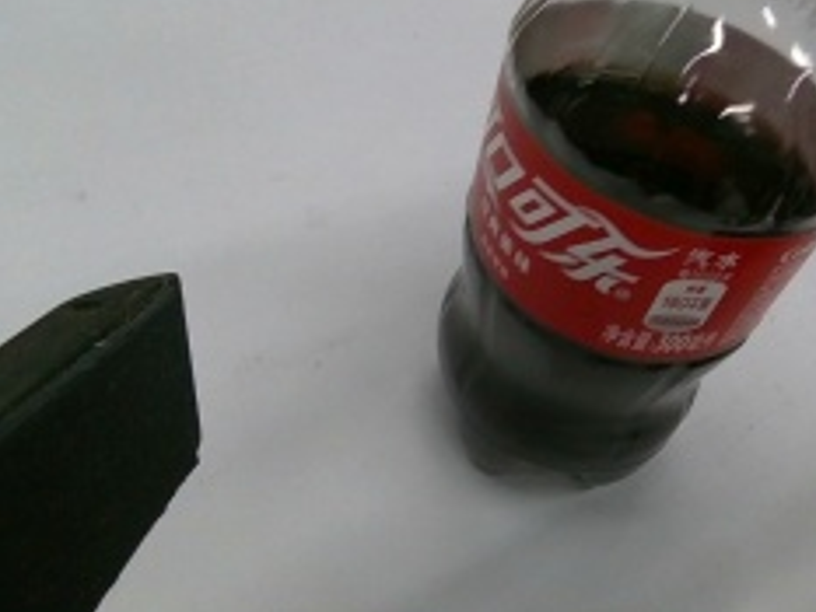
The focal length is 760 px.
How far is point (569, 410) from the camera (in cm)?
15.3
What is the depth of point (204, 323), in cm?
19.1
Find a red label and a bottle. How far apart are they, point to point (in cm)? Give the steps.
Red label: pixel (653, 292), depth ≈ 11.9 cm
Bottle: pixel (684, 127), depth ≈ 10.6 cm
Offset in the image plane ≈ 2.3 cm
Depth offset = 11.9 - 10.6 = 1.3 cm
Straight-line distance = sqrt(offset in the image plane^2 + depth offset^2) = sqrt(2.3^2 + 1.3^2) = 2.6 cm
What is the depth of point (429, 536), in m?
0.17
